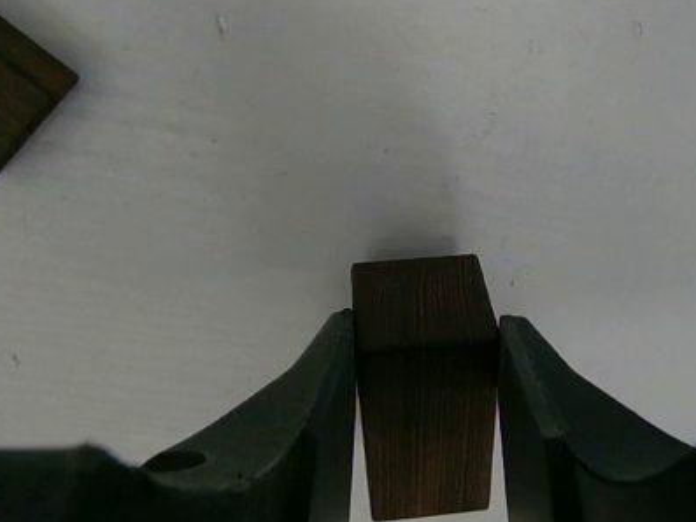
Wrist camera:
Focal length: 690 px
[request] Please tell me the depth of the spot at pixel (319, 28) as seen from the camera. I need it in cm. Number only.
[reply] 13.7
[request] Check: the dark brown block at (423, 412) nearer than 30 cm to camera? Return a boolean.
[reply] True
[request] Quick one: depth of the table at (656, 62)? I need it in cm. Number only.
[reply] 14.6
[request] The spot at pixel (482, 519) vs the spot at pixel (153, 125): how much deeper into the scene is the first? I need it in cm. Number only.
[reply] 7.1
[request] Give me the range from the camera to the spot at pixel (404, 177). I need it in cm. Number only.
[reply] 15.6
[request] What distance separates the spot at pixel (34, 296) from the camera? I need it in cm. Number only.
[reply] 16.3
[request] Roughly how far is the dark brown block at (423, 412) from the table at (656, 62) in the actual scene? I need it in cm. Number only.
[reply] 9.3
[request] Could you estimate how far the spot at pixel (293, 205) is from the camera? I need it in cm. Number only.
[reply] 15.7
